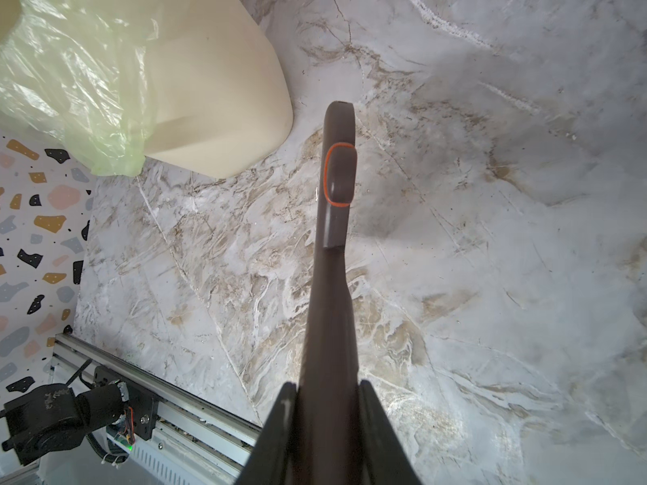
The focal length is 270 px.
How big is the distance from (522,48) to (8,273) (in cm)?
98.2

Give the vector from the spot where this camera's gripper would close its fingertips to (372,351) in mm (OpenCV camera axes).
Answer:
(58, 70, 225)

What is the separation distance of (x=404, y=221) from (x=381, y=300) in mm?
91

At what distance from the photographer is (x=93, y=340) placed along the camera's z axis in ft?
1.97

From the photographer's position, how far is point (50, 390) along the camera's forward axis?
42.8 centimetres

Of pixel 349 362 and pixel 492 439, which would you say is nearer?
pixel 349 362

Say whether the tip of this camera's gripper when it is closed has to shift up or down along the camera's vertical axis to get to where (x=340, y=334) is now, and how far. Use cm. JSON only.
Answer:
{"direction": "up", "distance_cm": 1.8}

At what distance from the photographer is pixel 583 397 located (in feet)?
0.77

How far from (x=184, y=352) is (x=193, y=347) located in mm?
24

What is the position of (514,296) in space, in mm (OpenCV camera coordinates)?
(185, 49, 263)

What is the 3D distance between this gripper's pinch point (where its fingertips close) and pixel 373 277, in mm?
242

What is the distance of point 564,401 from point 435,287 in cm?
13.7

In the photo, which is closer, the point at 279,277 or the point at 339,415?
the point at 339,415

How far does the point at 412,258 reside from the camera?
0.31m

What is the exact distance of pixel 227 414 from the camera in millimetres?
412

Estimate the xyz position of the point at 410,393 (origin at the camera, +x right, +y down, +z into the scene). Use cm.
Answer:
(9.5, 15.4, 29.6)

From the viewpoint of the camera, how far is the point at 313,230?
0.37 meters

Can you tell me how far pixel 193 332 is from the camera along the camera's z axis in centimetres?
45.9

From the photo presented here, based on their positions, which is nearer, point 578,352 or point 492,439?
point 578,352

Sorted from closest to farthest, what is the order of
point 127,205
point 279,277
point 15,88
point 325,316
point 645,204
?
point 325,316 → point 15,88 → point 645,204 → point 279,277 → point 127,205

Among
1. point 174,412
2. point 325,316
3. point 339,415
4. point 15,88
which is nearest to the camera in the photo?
point 339,415

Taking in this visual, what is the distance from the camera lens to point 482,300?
0.28 metres

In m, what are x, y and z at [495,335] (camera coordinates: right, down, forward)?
(0.169, 0.086, 0.267)

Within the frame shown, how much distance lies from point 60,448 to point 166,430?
140 millimetres

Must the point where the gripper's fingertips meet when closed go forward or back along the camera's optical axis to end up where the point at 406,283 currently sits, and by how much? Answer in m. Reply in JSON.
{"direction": "forward", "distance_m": 0.216}

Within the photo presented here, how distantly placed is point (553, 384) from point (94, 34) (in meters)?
0.45

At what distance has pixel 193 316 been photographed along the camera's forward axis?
0.46m
